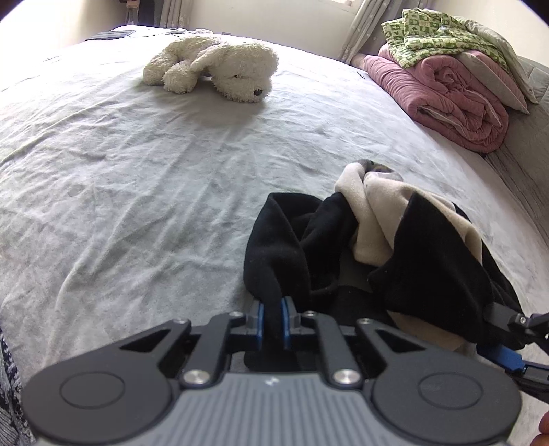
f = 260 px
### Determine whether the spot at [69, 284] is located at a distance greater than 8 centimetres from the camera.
yep

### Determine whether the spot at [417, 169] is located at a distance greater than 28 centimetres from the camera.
yep

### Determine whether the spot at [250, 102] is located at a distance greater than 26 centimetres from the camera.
yep

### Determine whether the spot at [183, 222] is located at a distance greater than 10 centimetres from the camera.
yep

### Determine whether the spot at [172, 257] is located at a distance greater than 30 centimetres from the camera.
nope

